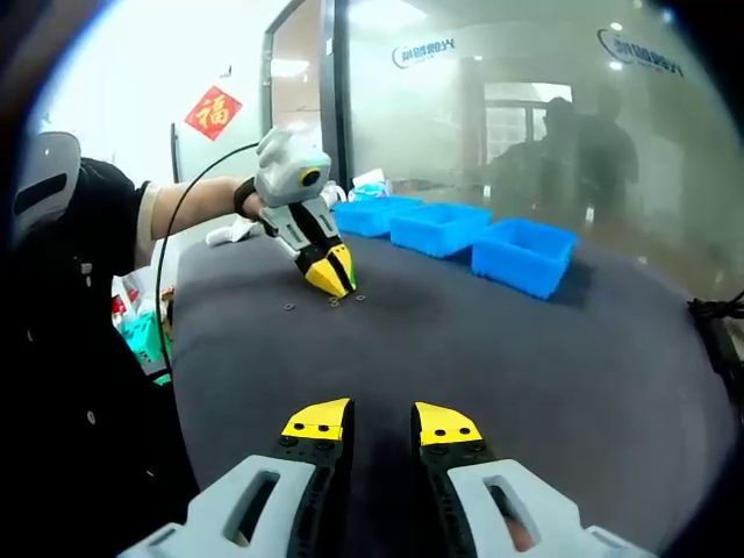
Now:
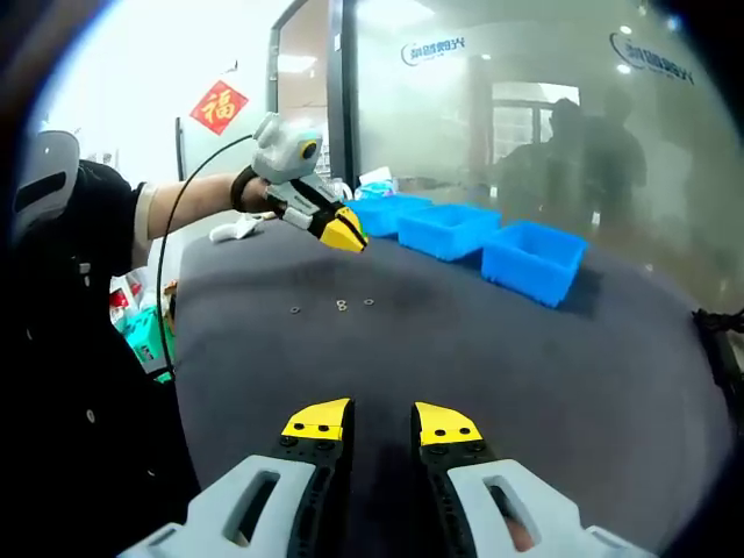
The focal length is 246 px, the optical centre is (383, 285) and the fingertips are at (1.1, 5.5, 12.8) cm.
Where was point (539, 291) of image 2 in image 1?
[531, 284]
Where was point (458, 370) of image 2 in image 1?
[450, 364]
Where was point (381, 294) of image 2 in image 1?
[374, 294]
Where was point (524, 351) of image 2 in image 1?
[515, 343]
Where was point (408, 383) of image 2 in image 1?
[401, 379]
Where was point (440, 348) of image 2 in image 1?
[431, 346]
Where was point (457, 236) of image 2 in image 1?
[447, 233]
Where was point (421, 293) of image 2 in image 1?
[413, 293]
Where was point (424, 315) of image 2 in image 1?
[417, 314]
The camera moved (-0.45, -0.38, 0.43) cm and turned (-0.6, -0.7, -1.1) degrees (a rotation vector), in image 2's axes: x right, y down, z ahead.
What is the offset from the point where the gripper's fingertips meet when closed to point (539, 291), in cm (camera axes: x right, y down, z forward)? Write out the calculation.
In image 1: (531, 284)
Lens distortion: too large to triangulate
Depth ~ 23.4 cm
Right of the camera ~ 17.4 cm
Down from the camera ~ 0.6 cm
From the fingertips = (right, down, depth) - fingertips = (17.4, 0.6, 23.4) - (1.1, 5.5, 12.8) = (16.3, -4.9, 10.6) cm
Between the fingers? no
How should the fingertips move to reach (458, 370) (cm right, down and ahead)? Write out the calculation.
In image 1: (450, 364)
Lens distortion: small
With the camera's turn undone = (450, 364) rotated by (0.6, 0.7, 1.1) degrees = (452, 363)
Disparity in y = 363 - 370 = -7 px, too small to triangulate
Depth ~ 16.9 cm
Right of the camera ~ 5.6 cm
Down from the camera ~ 6.3 cm
From the fingertips = (right, down, depth) - fingertips = (5.6, 6.3, 16.9) - (1.1, 5.5, 12.8) = (4.5, 0.8, 4.1) cm
Between the fingers? no
